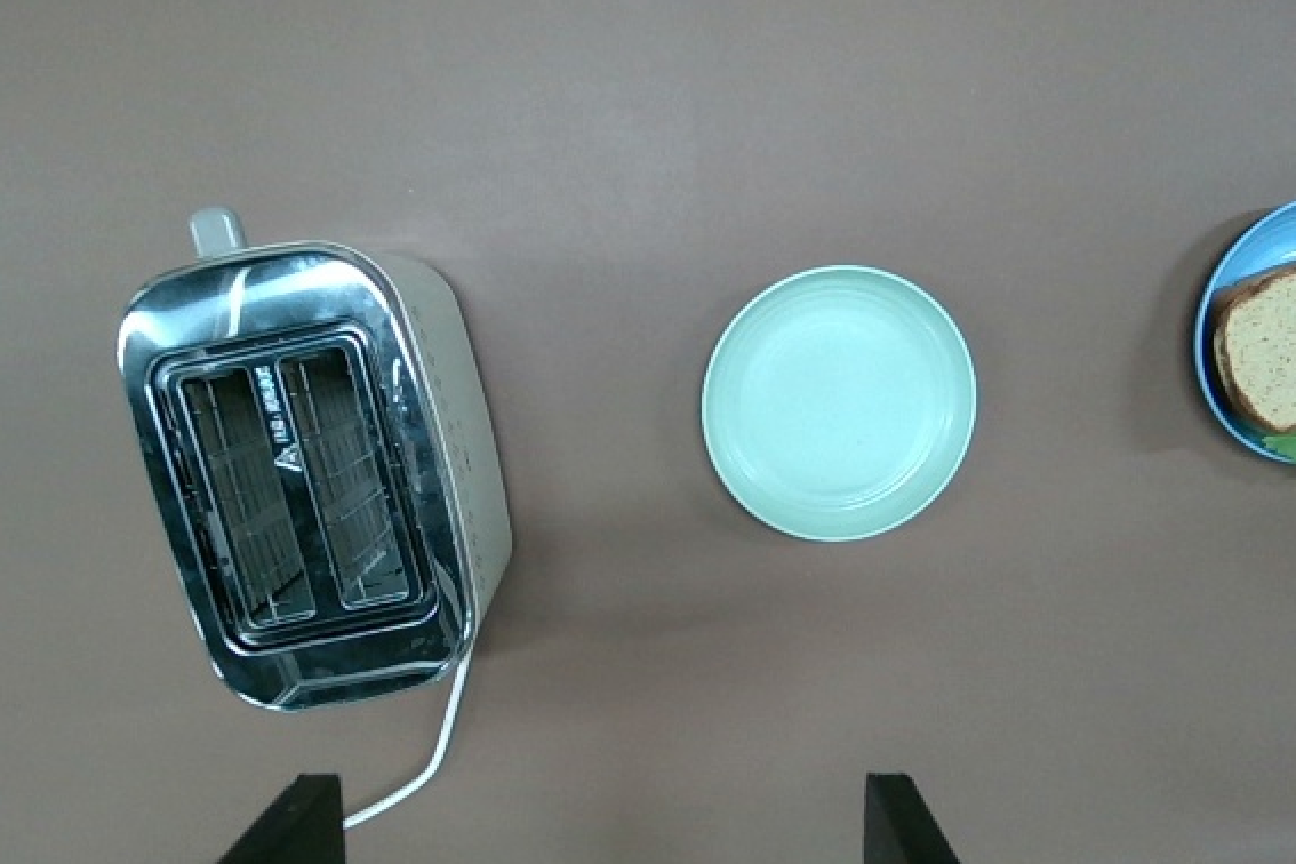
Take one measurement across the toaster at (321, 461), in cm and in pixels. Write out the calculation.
True size ~ 24.6 cm
Opposite edges: (267, 244), (379, 694)
Apparent size = sqrt((379 - 267)**2 + (694 - 244)**2) = 464 px
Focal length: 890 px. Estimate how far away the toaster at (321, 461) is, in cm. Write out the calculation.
Distance = focal length * true size / apparent size = 890 * 24.6 / 464 = 47.2 cm
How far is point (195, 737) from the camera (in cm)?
68.2
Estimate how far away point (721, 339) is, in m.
0.622
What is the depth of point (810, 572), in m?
0.679
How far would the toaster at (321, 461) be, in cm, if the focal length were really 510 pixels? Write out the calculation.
Distance = focal length * true size / apparent size = 510 * 24.6 / 464 = 27.0 cm
